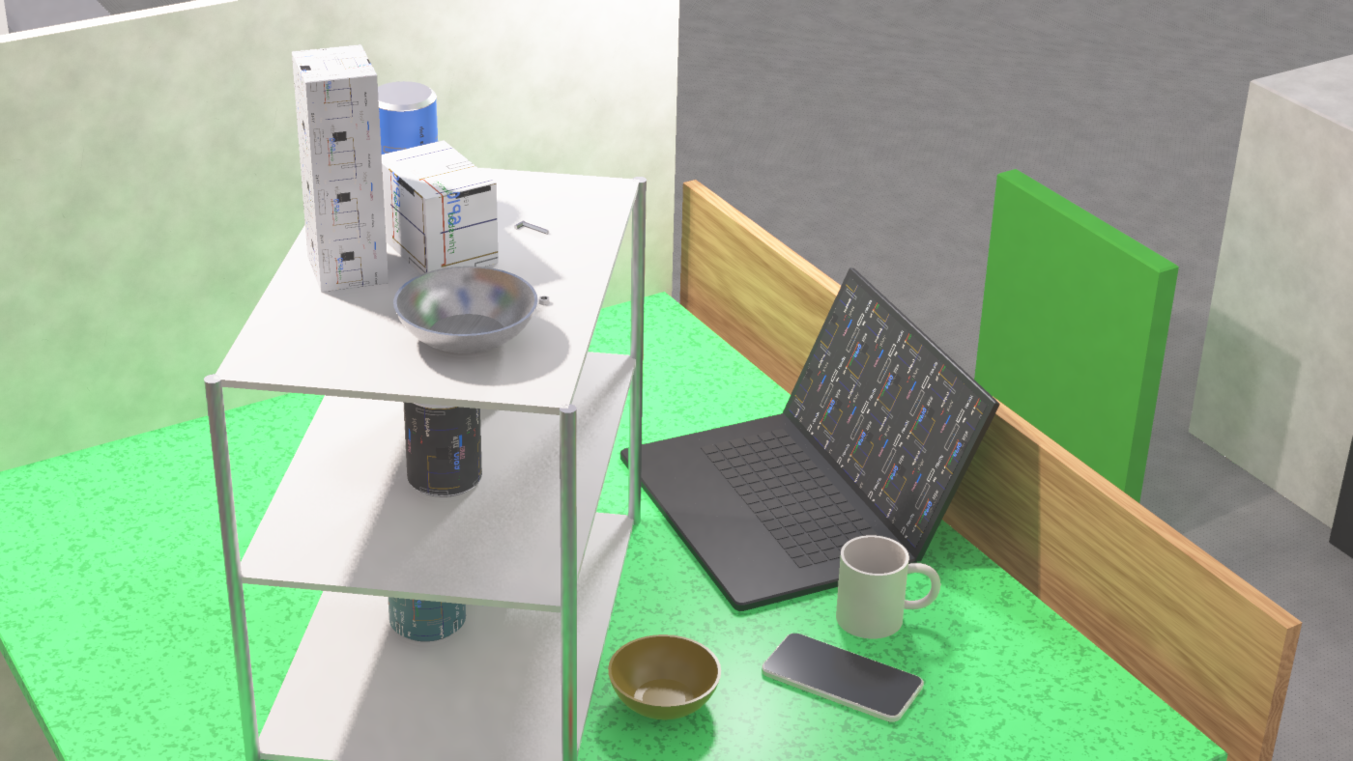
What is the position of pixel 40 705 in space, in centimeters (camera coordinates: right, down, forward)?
(-64.1, 32.8, 212.2)

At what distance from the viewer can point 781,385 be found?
2.76m

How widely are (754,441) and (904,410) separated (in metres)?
0.22

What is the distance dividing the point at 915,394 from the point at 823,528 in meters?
0.18

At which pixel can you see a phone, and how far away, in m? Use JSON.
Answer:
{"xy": [843, 677], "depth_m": 2.176}

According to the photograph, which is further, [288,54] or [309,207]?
[288,54]

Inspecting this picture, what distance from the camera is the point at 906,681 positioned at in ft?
7.13

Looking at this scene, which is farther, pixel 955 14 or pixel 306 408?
pixel 955 14

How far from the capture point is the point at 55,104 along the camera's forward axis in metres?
2.31

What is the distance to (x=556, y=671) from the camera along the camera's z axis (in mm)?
2174

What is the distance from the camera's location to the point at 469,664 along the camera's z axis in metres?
2.18

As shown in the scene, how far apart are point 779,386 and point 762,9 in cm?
387.4

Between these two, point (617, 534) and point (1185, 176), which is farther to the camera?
point (1185, 176)

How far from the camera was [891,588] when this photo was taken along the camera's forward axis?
7.268 feet

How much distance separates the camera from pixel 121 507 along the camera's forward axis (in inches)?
95.33

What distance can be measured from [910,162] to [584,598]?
3.37m

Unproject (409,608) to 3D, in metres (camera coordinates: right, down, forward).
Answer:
(-0.277, 0.237, 2.184)

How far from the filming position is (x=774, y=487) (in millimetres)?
2464
